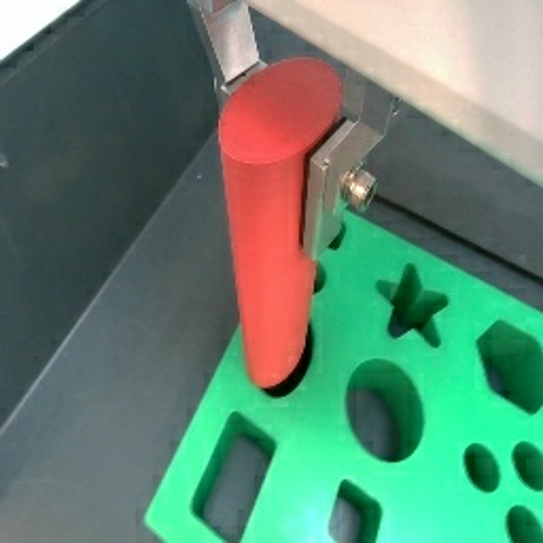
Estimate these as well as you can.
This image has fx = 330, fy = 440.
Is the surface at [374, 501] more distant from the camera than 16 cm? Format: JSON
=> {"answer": true}
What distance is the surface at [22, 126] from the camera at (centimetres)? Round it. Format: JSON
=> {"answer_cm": 24}
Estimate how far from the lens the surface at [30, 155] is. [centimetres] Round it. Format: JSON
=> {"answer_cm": 25}
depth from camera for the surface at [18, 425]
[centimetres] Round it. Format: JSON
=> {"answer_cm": 27}
